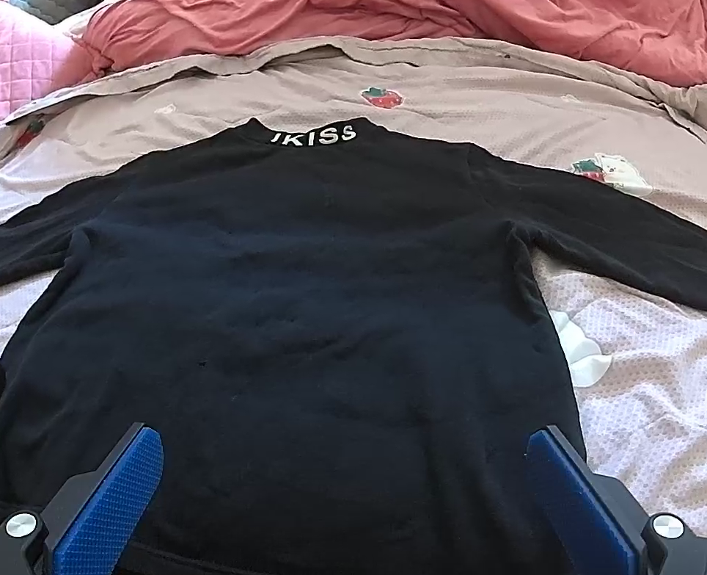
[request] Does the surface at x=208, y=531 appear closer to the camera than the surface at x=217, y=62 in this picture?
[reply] Yes.
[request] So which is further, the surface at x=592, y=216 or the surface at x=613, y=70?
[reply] surface at x=613, y=70
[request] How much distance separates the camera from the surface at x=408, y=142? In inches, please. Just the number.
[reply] 18.4
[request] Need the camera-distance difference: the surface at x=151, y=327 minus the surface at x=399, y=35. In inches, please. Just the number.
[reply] -15.2
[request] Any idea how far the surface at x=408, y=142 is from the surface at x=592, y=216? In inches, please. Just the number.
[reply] 8.2
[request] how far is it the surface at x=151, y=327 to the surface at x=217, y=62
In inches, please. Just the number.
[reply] 20.9
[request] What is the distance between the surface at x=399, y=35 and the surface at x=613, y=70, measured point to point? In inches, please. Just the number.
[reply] 14.3
